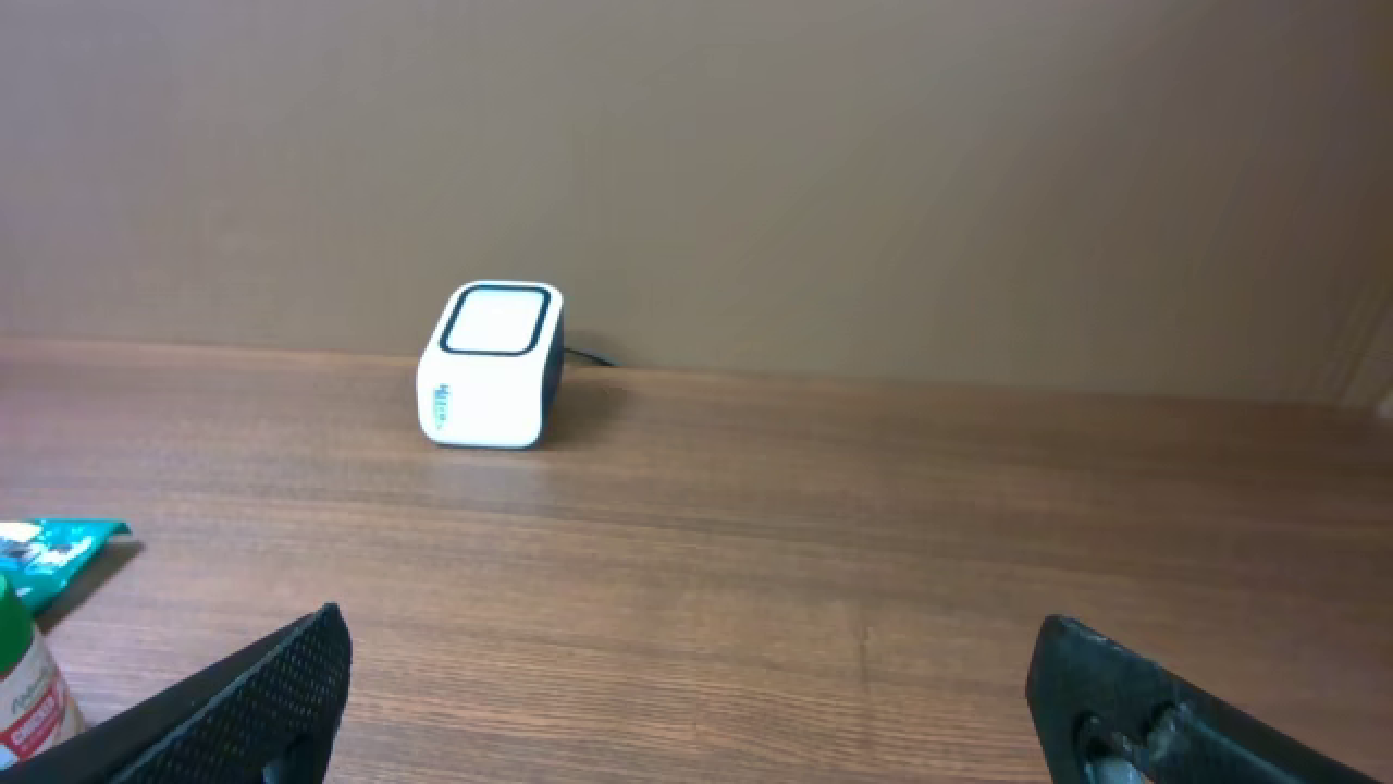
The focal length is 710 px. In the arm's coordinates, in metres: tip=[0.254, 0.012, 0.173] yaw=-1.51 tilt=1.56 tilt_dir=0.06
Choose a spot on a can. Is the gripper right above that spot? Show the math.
Can: pixel (40, 719)
Spot straight below the gripper: below the picture
Error right in the picture ≈ -0.221 m
Error up in the picture ≈ 0.099 m
Picture right, in the arm's axes = (cos(yaw), sin(yaw)) = (cos(-1.51), sin(-1.51)) = (0.061, -0.998)
Picture up, in the arm's axes = (-sin(yaw), cos(yaw)) = (0.998, 0.061)
Move = error right × picture right + error up × picture up = -0.221 × (0.061, -0.998) + 0.099 × (0.998, 0.061) = (0.085, 0.227) m
Target = tip + move = (0.254, 0.012) + (0.085, 0.227) = (0.339, 0.239) m
Length of the move = √(0.085² + 0.227²) = 0.242 m
Lined up (within 0.02 m)? 0.242 ≥ 0.02, so no
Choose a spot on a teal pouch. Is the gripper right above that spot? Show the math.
Teal pouch: pixel (51, 547)
Spot straight below the gripper: below the picture
Error right in the picture ≈ -0.333 m
Error up in the picture ≈ 0.225 m
Picture right, in the arm's axes = (cos(yaw), sin(yaw)) = (cos(-1.51), sin(-1.51)) = (0.061, -0.998)
Picture up, in the arm's axes = (-sin(yaw), cos(yaw)) = (0.998, 0.061)
Move = error right × picture right + error up × picture up = -0.333 × (0.061, -0.998) + 0.225 × (0.998, 0.061) = (0.204, 0.346) m
Target = tip + move = (0.254, 0.012) + (0.204, 0.346) = (0.458, 0.358) m
Length of the move = √(0.204² + 0.346²) = 0.402 m
Lined up (within 0.02 m)? 0.402 ≥ 0.02, so no
